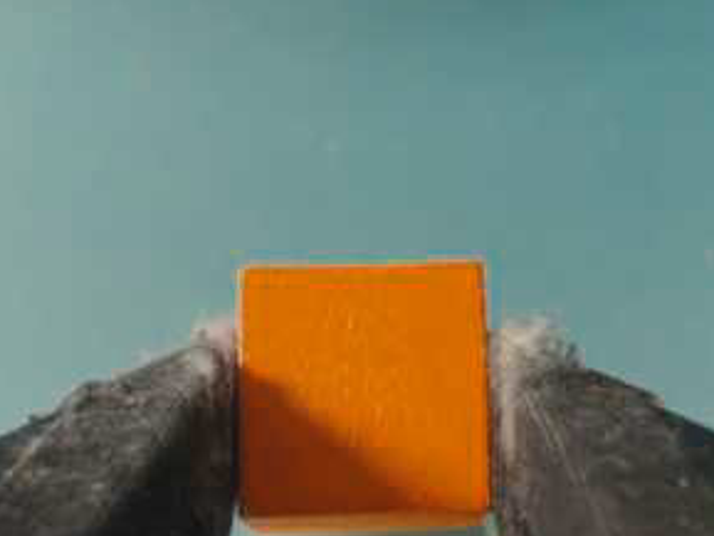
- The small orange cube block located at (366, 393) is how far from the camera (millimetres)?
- 138 millimetres
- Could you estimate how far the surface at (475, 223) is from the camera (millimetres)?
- 327 millimetres
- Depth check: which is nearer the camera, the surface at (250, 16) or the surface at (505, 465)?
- The surface at (505, 465)
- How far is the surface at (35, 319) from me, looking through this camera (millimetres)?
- 334 millimetres
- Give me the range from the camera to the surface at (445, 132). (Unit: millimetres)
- 329 millimetres
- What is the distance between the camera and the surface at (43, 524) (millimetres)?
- 100 millimetres
